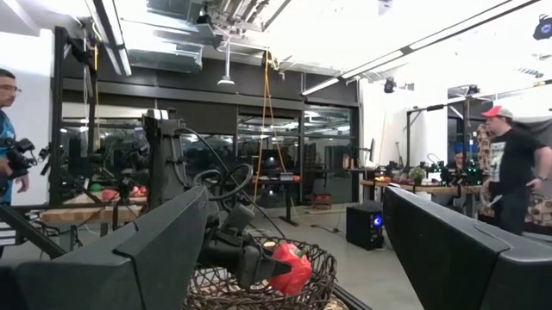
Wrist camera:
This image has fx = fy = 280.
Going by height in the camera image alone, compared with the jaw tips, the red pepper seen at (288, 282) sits lower.
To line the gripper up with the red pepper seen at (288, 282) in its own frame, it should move 1.3 centimetres right and 32.0 centimetres down.
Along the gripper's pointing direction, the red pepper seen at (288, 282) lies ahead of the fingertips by 27.1 centimetres.
